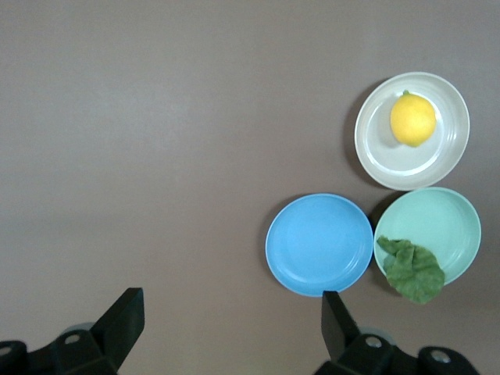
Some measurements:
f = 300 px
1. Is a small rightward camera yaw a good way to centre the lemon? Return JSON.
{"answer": "yes"}
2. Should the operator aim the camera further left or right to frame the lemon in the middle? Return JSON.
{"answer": "right"}
